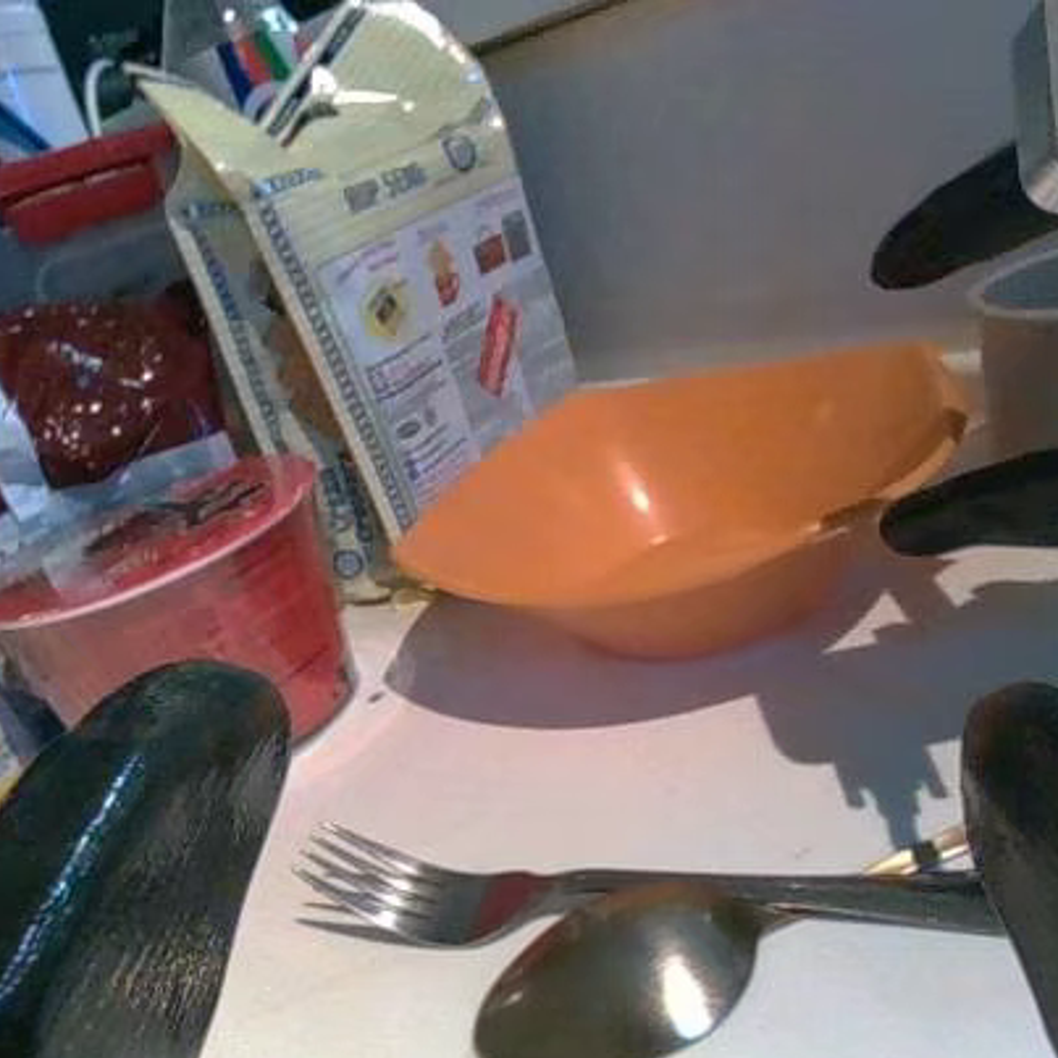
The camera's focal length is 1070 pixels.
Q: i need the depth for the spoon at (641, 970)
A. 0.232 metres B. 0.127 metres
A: A
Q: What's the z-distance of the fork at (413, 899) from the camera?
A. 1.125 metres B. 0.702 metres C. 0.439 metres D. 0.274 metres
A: D
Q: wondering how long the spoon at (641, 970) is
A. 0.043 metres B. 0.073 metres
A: B
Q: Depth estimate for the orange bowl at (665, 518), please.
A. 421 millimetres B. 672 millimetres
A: A
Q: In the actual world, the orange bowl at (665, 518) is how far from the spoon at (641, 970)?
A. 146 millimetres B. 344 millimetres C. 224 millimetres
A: C
